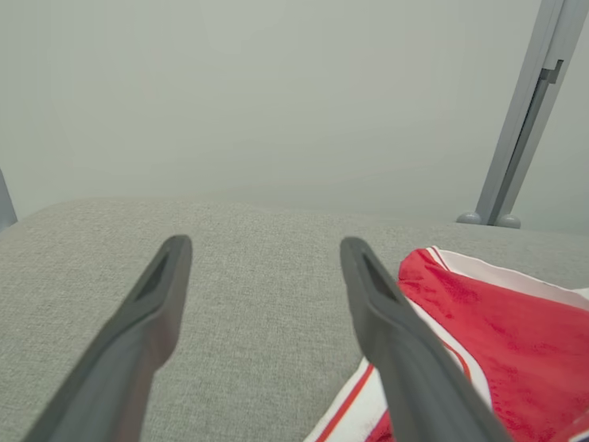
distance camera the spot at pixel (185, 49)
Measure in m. It's about 0.617 m away.
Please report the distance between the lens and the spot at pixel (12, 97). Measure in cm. 69.0 cm or so.
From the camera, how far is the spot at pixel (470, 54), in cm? Around 57.8 cm.
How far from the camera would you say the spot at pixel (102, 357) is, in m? Close to 0.067 m.
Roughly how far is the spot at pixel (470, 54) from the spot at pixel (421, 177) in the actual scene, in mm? Looks like 201 mm.
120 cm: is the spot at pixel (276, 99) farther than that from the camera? No
